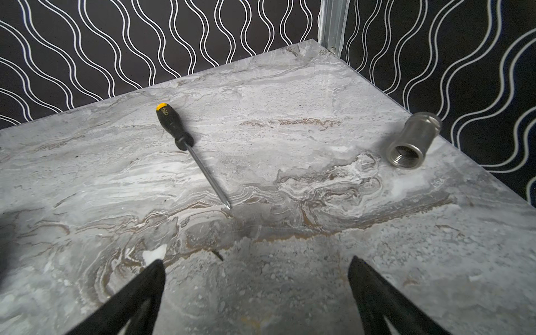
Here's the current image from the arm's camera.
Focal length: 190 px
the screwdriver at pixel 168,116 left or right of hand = left
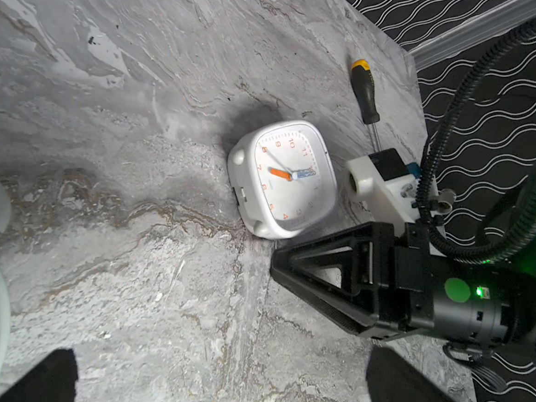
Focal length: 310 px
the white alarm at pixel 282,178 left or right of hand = right
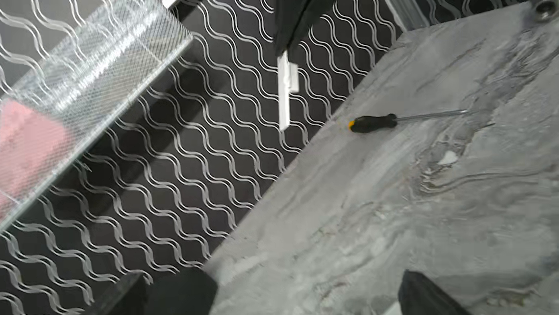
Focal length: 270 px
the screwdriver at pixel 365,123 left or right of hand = right
